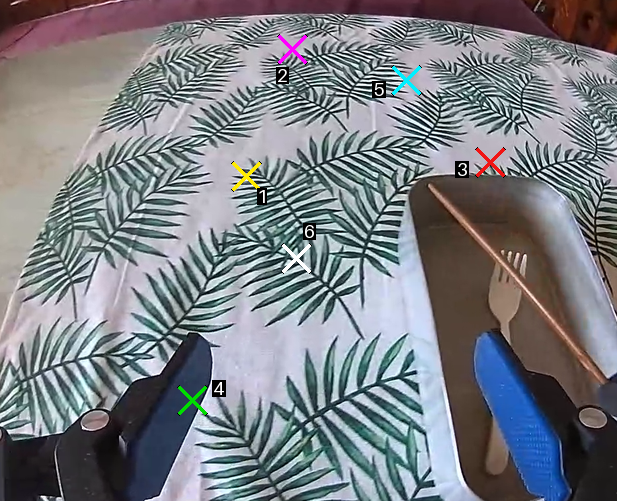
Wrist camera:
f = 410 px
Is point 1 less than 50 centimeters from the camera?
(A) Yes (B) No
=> (A)
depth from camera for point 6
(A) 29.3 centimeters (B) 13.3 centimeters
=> (A)
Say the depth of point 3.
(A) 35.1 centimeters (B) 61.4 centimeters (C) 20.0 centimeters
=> (A)
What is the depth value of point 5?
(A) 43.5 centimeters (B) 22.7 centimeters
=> (A)
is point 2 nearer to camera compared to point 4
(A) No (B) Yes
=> (A)
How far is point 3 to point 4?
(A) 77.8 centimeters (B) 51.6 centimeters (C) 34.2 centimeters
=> (C)
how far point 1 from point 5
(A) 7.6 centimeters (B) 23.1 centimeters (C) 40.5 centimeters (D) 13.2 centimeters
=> (B)
